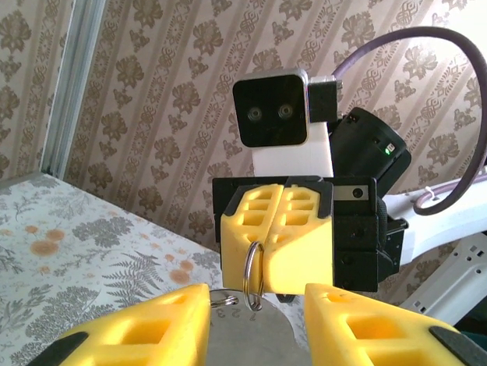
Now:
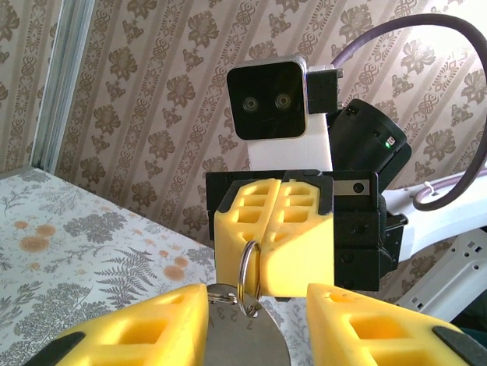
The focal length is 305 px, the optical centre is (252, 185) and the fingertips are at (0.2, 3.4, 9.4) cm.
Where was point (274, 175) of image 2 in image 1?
[277, 180]
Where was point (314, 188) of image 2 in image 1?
[314, 193]
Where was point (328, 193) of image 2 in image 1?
[328, 198]
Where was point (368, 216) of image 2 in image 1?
[366, 220]
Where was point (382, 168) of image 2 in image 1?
[382, 173]
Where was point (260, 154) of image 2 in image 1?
[264, 161]
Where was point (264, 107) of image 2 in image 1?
[268, 116]
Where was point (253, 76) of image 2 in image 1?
[257, 87]
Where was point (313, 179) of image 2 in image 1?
[314, 184]
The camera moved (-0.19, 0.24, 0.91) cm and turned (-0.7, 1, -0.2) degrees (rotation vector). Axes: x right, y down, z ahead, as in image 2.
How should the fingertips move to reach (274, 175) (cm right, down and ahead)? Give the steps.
Same point in image 1: (277, 180)
Lens distortion: small
Without the rotation = (277, 180) rotated by (0.7, -1, 0.2) degrees = (272, 176)
Disparity in x = 272 - 274 = -2 px, too small to triangulate
Estimated depth ≈ 18.1 cm
Right of the camera = (x - centre x) × depth / focal length = (274 - 252) × 18.1 / 305 = 1.3 cm
Down from the camera = (y - centre y) × depth / focal length = (175 - 185) × 18.1 / 305 = -0.6 cm
Offset = (right, down, depth) - fingertips = (1.3, -0.6, 18.1) - (0.2, 3.4, 9.4) = (1.1, -4.0, 8.7) cm
Between the fingers? no
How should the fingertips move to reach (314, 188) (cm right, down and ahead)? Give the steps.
Same point in image 1: (314, 193)
Lens distortion: small
Without the rotation = (314, 193) rotated by (0.7, -1, 0.2) degrees = (308, 189)
Disparity in x = 308 - 314 = -6 px, too small to triangulate
Estimated depth ≈ 14.7 cm
Right of the camera = (x - centre x) × depth / focal length = (314 - 252) × 14.7 / 305 = 3.0 cm
Down from the camera = (y - centre y) × depth / focal length = (188 - 185) × 14.7 / 305 = 0.1 cm
Offset = (right, down, depth) - fingertips = (3.0, 0.1, 14.7) - (0.2, 3.4, 9.4) = (2.8, -3.3, 5.3) cm
Between the fingers? no
